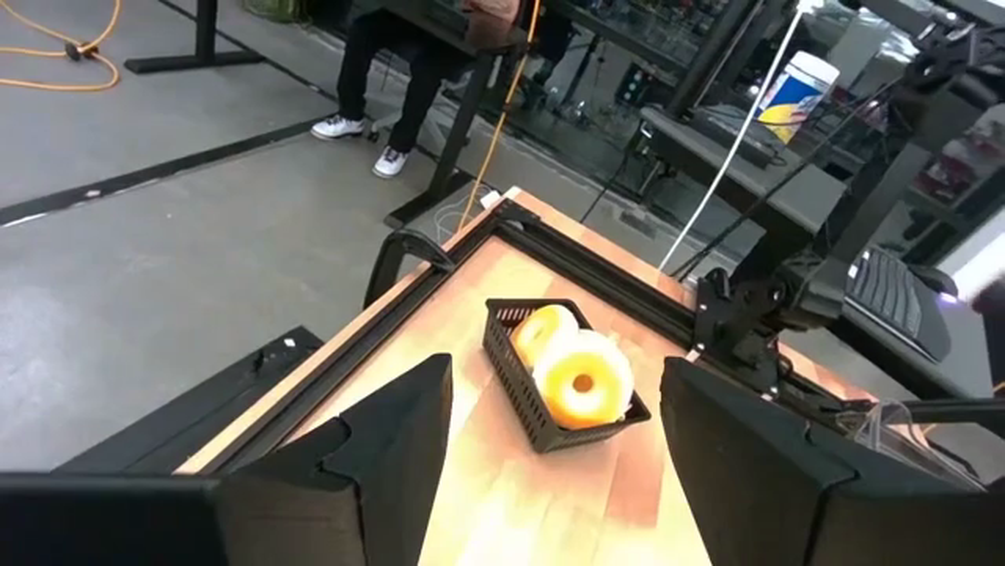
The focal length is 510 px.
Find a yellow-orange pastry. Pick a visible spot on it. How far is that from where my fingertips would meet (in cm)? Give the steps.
Where the fingertips would meet: pixel (554, 377), depth ≈ 11.0 cm
Yellow-orange pastry: pixel (584, 379), depth ≈ 44.1 cm
Ahead = object depth - fingertip depth = 44.1 - 11.0 = 33.1 cm
Right of the fingertips ≈ 5.7 cm
Down from the fingertips ≈ 6.0 cm
Straight-line distance = √(ahead² + right² + down²) = √(33.1² + 5.7² + 6.0²) = 34.1 cm
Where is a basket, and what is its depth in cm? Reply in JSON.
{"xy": [550, 437], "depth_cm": 42.9}
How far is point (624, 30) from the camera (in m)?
3.184
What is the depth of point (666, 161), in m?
1.084
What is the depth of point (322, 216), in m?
2.082
